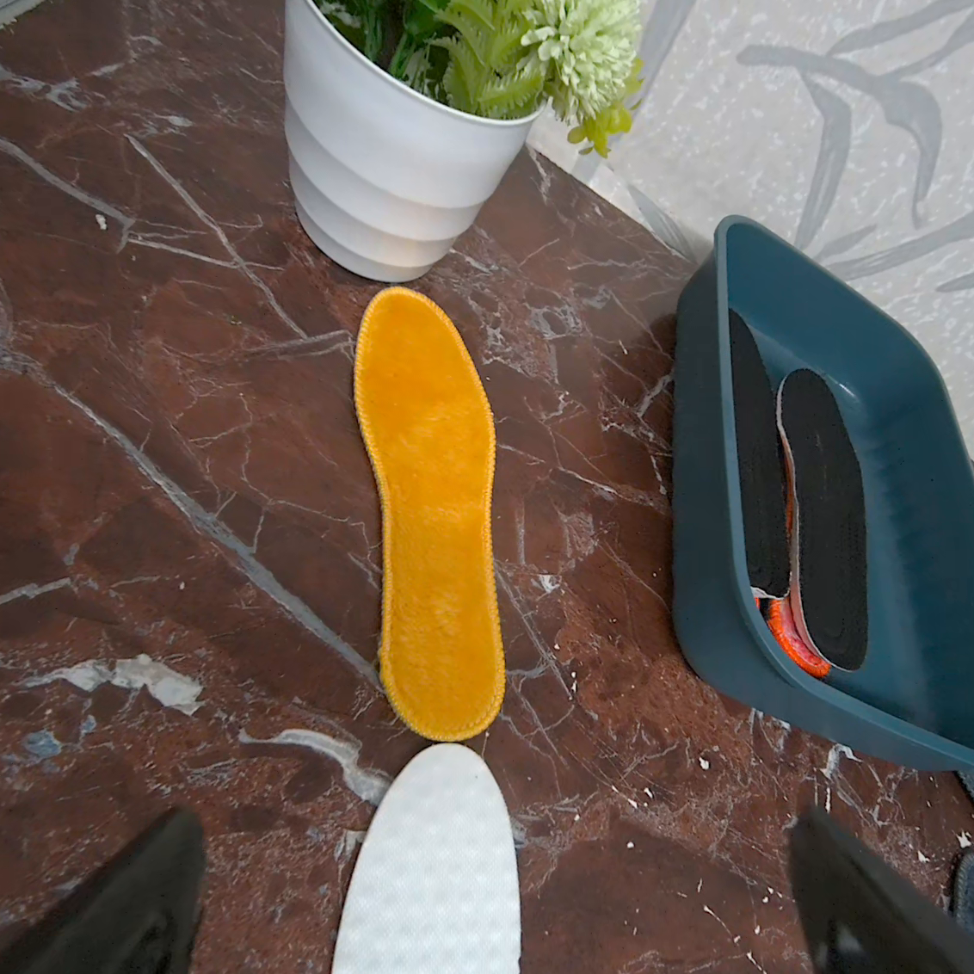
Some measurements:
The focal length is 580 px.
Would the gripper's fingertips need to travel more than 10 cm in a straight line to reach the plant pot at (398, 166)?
Yes.
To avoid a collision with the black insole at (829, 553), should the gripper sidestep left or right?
Left.
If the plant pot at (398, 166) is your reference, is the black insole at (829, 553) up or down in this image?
Down.
